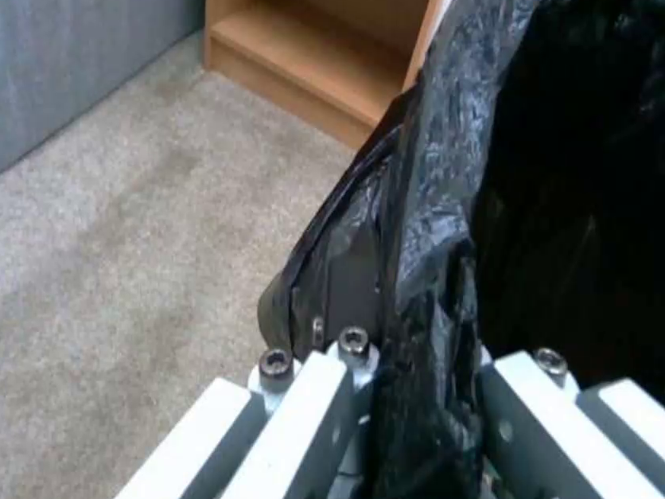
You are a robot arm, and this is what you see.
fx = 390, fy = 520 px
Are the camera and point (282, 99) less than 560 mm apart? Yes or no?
No.

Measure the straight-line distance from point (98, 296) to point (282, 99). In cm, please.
42.5 cm.

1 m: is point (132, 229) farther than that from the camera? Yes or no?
No.

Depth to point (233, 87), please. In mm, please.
746 mm.

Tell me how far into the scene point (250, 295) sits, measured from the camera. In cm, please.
50.2 cm.

